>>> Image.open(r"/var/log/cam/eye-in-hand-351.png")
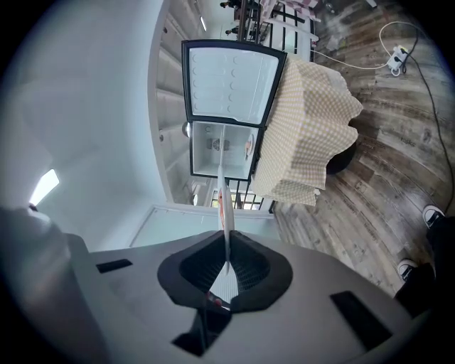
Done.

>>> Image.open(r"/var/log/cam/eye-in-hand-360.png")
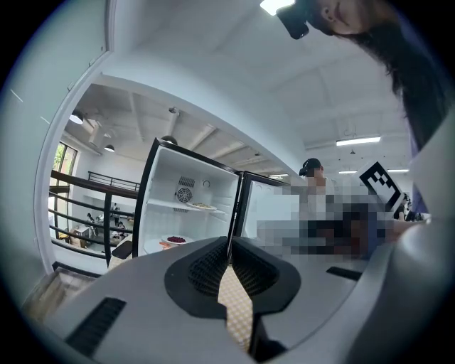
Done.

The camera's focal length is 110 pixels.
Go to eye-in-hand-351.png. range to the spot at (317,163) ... 15.3 in.
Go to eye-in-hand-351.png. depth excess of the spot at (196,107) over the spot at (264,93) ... 3.1 in.
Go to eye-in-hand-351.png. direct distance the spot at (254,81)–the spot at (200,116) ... 13.3 in.
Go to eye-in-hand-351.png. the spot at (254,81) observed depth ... 15.4 in.
